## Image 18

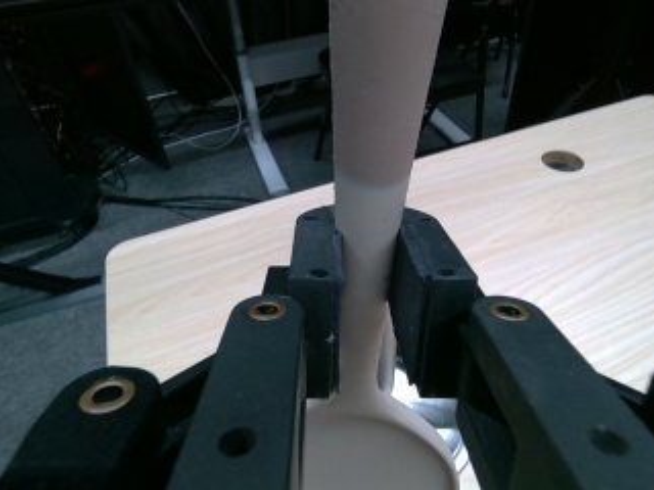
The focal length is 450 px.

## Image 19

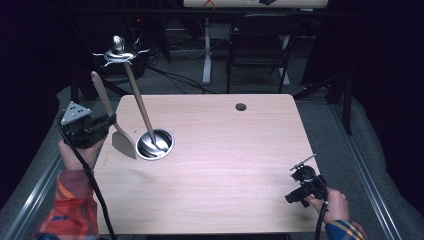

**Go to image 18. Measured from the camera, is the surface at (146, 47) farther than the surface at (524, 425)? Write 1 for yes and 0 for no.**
1

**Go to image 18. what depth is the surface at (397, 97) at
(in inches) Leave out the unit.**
2.8

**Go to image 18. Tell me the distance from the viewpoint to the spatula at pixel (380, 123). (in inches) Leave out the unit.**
2.9

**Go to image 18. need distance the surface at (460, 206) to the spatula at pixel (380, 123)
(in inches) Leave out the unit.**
17.7

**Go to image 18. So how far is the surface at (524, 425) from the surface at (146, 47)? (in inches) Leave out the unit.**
87.3

